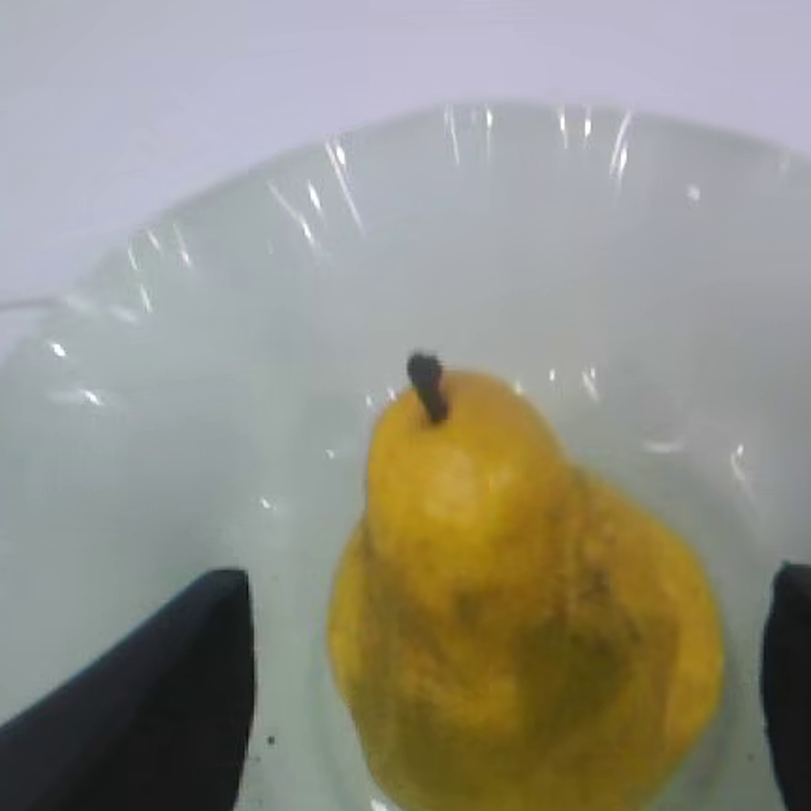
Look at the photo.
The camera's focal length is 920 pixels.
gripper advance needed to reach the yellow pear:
0.015 m
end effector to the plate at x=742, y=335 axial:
0.100 m
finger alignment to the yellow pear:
0.003 m to the right; 0.011 m down
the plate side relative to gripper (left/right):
right
